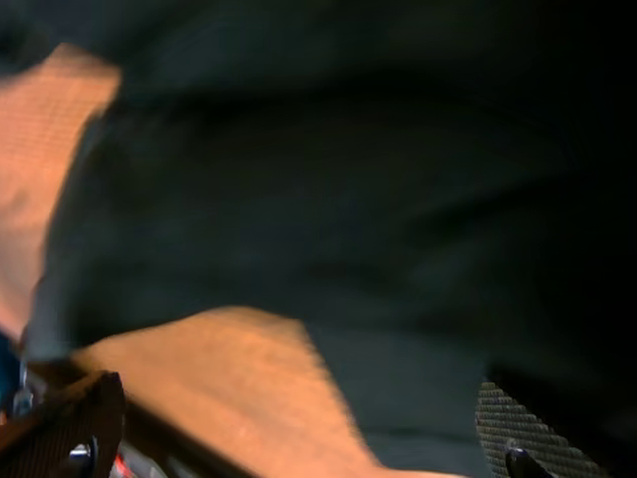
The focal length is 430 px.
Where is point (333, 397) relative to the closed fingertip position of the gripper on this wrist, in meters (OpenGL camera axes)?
(0.009, -0.020, -0.054)

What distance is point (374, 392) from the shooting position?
0.129 m

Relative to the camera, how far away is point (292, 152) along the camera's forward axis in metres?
0.094

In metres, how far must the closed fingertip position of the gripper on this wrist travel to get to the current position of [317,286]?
0.029

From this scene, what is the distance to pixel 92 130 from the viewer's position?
131mm

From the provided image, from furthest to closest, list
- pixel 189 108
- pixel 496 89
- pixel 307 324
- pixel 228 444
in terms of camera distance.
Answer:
pixel 228 444
pixel 307 324
pixel 189 108
pixel 496 89

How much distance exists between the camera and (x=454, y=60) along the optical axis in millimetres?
71

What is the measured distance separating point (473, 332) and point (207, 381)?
0.147m

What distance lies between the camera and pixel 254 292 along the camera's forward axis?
0.425 feet

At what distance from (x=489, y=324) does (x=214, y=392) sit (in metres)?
0.155

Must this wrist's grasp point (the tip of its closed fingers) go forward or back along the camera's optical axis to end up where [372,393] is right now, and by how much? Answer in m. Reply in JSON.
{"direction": "forward", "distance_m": 0.036}

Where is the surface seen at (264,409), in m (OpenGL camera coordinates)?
(-0.024, -0.075, -0.189)

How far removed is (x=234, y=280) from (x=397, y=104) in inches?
2.99

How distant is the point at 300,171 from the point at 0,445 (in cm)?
7.1

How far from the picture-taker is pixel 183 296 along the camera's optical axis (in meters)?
0.154

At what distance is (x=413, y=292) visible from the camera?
0.326 ft

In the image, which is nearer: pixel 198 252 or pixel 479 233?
pixel 479 233

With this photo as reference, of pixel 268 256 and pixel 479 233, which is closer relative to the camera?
pixel 479 233

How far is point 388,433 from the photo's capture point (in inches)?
5.53

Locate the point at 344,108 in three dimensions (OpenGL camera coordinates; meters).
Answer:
(0.005, 0.026, -0.084)

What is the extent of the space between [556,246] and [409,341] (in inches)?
1.67

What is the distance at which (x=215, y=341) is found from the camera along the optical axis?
17.0 cm

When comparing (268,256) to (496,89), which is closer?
(496,89)

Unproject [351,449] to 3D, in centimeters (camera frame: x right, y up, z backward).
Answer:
(1.2, -8.2, -16.7)

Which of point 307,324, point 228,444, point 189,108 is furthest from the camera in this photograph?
point 228,444

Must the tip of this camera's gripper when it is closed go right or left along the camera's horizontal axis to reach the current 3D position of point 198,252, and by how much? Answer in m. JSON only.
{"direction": "left", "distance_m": 0.033}

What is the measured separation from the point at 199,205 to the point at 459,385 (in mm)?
83
